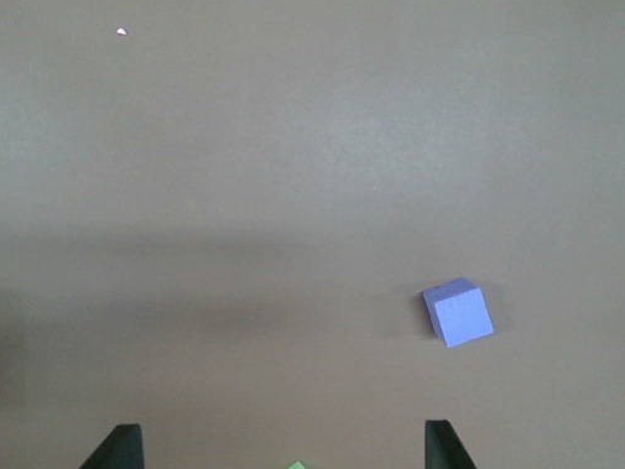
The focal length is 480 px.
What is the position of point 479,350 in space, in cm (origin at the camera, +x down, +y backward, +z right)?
(15.5, -62.6, 22.2)

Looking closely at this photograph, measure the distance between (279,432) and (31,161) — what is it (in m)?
0.47

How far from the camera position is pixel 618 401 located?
0.63 m

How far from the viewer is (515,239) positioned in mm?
610

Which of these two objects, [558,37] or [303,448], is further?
[303,448]

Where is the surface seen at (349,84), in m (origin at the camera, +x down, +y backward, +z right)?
(-0.181, -0.588, 0.045)

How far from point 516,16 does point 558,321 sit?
387 millimetres

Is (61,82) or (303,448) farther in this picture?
(303,448)

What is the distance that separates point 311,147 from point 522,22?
296 millimetres

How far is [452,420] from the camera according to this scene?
25.07 inches

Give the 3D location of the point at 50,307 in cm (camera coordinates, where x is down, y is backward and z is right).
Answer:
(9.5, -61.7, -34.0)

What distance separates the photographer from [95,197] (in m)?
0.60

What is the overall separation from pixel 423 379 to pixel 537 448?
0.629 feet

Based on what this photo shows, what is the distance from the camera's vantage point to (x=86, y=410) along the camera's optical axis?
2.074ft

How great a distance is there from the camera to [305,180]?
0.60 meters

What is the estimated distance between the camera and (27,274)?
612mm

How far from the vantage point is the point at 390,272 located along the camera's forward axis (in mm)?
614

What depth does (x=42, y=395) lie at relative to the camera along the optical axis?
629 mm

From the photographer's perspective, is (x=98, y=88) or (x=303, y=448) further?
(x=303, y=448)

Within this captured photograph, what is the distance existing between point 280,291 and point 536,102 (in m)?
0.40

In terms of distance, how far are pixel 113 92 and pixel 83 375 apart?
1.204 ft
